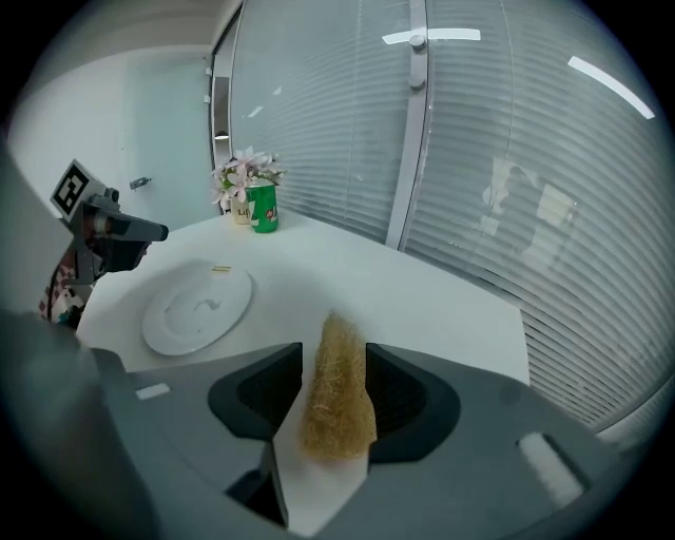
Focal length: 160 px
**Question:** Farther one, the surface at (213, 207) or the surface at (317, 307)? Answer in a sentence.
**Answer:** The surface at (213, 207) is further.

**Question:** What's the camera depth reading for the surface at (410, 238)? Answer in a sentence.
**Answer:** It's roughly 32.4 centimetres from the lens.

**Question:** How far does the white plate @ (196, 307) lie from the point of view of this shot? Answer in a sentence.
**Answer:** The white plate @ (196, 307) sits about 16.0 centimetres away.

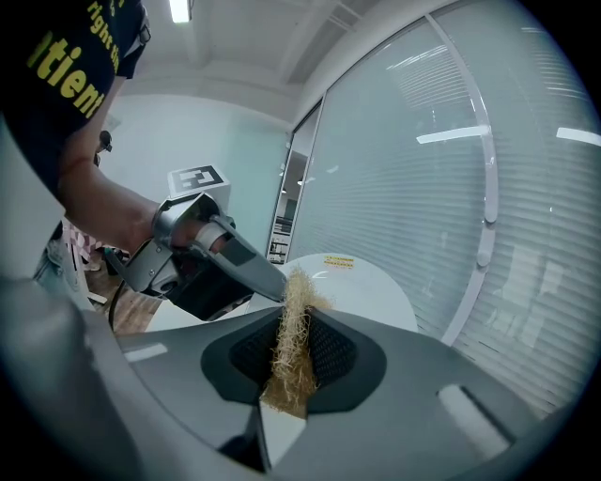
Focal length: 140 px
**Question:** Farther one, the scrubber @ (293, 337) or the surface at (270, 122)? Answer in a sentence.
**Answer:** The surface at (270, 122) is further.

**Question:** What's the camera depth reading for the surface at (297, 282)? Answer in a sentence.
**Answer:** It's roughly 10.4 centimetres from the lens.

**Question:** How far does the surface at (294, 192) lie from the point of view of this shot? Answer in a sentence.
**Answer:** The surface at (294, 192) sits about 209.2 centimetres away.

